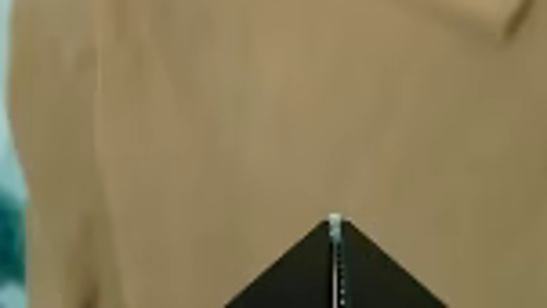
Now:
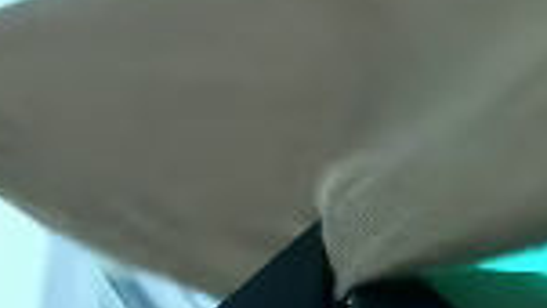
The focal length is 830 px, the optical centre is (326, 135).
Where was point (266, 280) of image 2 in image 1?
on the gripper
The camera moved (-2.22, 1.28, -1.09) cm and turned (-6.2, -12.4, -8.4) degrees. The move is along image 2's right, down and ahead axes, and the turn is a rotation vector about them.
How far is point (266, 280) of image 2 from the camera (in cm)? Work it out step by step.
Match in image 1: it moves with the camera, so can't triangulate
Depth ≈ 14.0 cm
